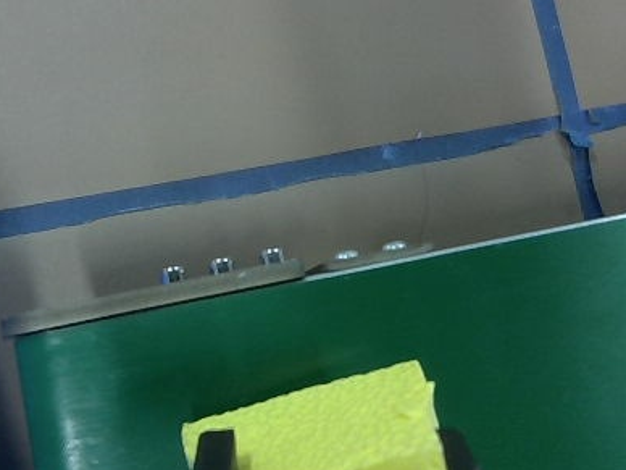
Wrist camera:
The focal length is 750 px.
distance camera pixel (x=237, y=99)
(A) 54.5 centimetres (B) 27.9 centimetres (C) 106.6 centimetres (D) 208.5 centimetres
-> B
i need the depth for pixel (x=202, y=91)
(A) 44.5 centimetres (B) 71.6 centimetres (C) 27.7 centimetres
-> C
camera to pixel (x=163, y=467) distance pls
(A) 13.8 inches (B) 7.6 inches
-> B
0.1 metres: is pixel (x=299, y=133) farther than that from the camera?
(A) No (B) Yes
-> B
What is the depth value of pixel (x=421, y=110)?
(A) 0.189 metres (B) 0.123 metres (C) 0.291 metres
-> C
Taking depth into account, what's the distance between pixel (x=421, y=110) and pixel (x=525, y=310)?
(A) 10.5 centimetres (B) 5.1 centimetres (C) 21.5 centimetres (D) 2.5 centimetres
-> A
